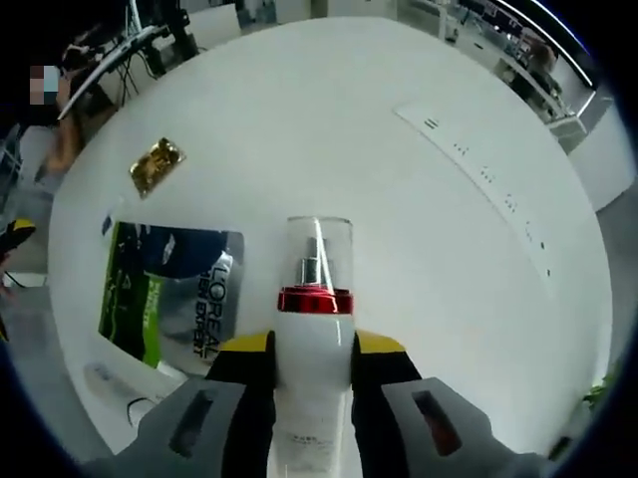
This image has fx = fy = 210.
the gold sachet located at (157, 164) distance from viewpoint = 168 mm
depth at the white bottle located at (313, 344) = 87 mm
closer to viewer point (368, 306) vs point (287, 214) = point (368, 306)
